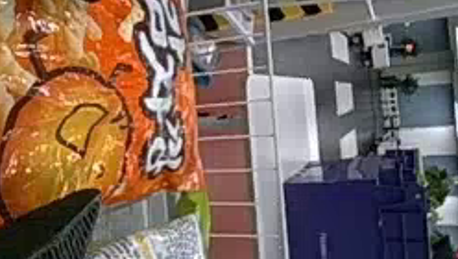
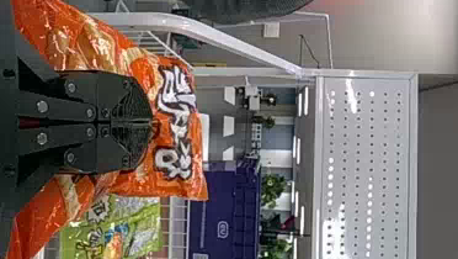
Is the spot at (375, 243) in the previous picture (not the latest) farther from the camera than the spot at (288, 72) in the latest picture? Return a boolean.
true
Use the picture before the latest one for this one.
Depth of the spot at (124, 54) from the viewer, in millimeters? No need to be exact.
208
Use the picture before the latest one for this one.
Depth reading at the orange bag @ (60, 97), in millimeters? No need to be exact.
172
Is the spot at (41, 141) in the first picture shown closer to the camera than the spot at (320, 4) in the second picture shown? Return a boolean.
true
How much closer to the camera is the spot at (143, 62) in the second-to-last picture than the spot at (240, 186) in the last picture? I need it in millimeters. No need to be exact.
915
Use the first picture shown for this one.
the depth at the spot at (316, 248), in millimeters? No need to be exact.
957
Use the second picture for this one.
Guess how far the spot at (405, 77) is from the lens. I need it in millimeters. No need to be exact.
504
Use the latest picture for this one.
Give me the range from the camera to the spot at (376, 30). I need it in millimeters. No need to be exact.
1991
